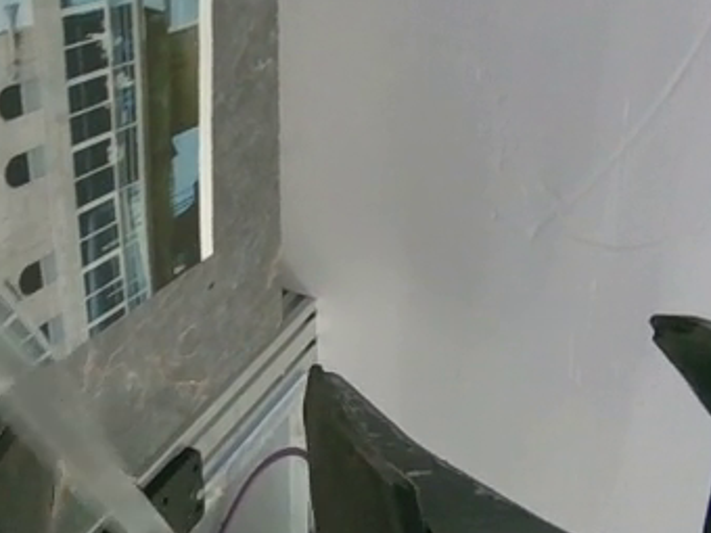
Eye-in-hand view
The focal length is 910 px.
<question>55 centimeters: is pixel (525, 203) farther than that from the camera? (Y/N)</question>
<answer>Y</answer>
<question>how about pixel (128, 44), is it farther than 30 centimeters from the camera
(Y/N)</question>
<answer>Y</answer>
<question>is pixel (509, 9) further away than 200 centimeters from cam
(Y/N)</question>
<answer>N</answer>
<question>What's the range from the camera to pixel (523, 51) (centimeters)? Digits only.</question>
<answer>65.5</answer>
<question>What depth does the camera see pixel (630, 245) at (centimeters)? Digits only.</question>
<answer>69.3</answer>
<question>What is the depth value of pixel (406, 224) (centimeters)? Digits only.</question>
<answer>75.7</answer>
